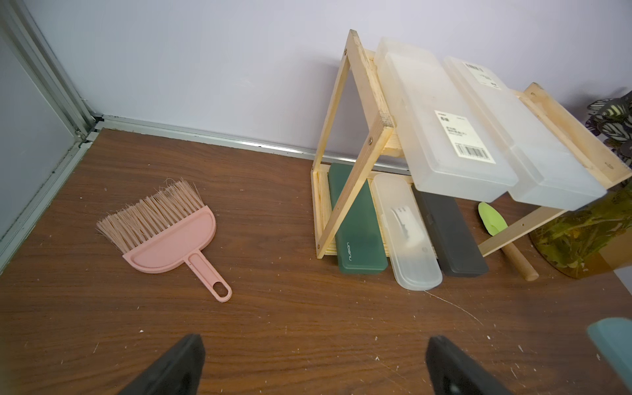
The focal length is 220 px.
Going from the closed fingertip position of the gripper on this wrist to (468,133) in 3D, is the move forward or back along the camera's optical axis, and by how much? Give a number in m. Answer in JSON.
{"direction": "forward", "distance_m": 0.084}

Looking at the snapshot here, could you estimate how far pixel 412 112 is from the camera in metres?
0.183

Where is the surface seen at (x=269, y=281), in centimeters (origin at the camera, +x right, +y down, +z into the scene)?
(-6.8, 9.7, 32.3)

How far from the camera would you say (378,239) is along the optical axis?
1.141ft

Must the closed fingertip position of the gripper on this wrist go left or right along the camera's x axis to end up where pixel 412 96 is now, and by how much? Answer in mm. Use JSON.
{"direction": "right", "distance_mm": 84}

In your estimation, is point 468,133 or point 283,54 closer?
point 468,133

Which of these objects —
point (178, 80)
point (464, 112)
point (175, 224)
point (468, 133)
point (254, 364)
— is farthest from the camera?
point (178, 80)

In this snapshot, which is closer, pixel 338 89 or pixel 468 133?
pixel 468 133

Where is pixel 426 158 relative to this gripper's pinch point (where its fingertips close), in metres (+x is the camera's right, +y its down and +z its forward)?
(0.080, -0.086, 0.065)

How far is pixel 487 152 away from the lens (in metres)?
0.170

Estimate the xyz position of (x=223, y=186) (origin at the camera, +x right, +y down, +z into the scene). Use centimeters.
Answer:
(-16.6, -4.0, 39.4)

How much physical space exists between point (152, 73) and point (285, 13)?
24.8 centimetres

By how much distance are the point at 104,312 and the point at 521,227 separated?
1.919 ft

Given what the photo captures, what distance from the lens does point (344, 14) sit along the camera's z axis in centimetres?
32.9

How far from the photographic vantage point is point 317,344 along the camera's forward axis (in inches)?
11.61

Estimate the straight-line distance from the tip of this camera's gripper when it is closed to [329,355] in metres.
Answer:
0.234

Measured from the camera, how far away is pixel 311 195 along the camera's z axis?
43.1cm

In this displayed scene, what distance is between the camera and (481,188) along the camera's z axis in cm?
16.6

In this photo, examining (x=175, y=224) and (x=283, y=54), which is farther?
(x=283, y=54)

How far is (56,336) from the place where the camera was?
9.44 inches

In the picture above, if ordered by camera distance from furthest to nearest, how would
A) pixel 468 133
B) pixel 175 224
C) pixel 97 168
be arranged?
pixel 97 168 > pixel 175 224 > pixel 468 133

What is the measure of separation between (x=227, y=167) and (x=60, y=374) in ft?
1.043

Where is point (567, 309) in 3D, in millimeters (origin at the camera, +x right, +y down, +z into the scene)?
(495, 179, 433)

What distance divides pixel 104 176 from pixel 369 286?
45.5 cm

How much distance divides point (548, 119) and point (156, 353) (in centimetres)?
58.4

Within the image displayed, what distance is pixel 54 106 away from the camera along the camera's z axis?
0.359m

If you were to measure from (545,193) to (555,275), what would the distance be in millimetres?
457
